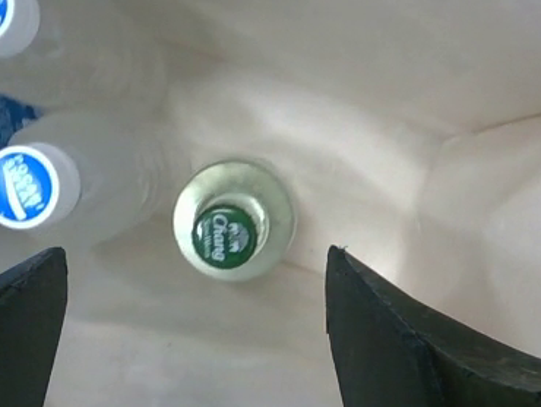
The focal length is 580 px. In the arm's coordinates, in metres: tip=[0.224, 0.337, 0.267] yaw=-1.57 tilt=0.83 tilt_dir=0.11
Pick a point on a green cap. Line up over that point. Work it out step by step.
Green cap: at (222, 230)
Spot straight below the gripper: (226, 224)
Gap right in the picture ≈ -0.002 m
Gap up in the picture ≈ -0.003 m
Picture right, in the arm's axes = (cos(yaw), sin(yaw)) = (cos(-1.57), sin(-1.57)) = (0.001, -1.000)
Picture up, in the arm's axes = (-sin(yaw), cos(yaw)) = (1.000, 0.001)
Move = gap right * picture right + gap up * picture up = -0.002 * (0.001, -1.000) + (-0.003) * (1.000, 0.001) = (-0.003, 0.002) m
Target = tip + move = (0.224, 0.337) + (-0.003, 0.002) = (0.221, 0.339) m
Length of the move = sqrt((-0.003)^2 + 0.002^2) = 0.004 m
Lined up before moving (within 0.02 m)? 0.004 < 0.02, so yes
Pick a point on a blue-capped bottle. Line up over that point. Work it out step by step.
Blue-capped bottle: at (57, 43)
Spot straight below the gripper: (226, 224)
Gap right in the picture ≈ -0.072 m
Gap up in the picture ≈ 0.075 m
Picture right, in the arm's axes = (cos(yaw), sin(yaw)) = (cos(-1.57), sin(-1.57)) = (0.001, -1.000)
Picture up, in the arm's axes = (-sin(yaw), cos(yaw)) = (1.000, 0.001)
Move = gap right * picture right + gap up * picture up = -0.072 * (0.001, -1.000) + 0.075 * (1.000, 0.001) = (0.075, 0.072) m
Target = tip + move = (0.224, 0.337) + (0.075, 0.072) = (0.299, 0.409) m
Length of the move = sqrt(0.075^2 + 0.072^2) = 0.104 m
Lined up before moving (within 0.02 m)? 0.104 >= 0.02, so no
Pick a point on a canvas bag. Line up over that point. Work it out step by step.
Canvas bag: at (459, 120)
Spot straight below the gripper: (226, 224)
Gap right in the picture ≈ 0.122 m
Gap up in the picture ≈ 0.049 m
Picture right, in the arm's axes = (cos(yaw), sin(yaw)) = (cos(-1.57), sin(-1.57)) = (0.001, -1.000)
Picture up, in the arm's axes = (-sin(yaw), cos(yaw)) = (1.000, 0.001)
Move = gap right * picture right + gap up * picture up = 0.122 * (0.001, -1.000) + 0.049 * (1.000, 0.001) = (0.049, -0.122) m
Target = tip + move = (0.224, 0.337) + (0.049, -0.122) = (0.273, 0.215) m
Length of the move = sqrt(0.049^2 + (-0.122)^2) = 0.131 m
Lined up before moving (within 0.02 m)? 0.131 >= 0.02, so no
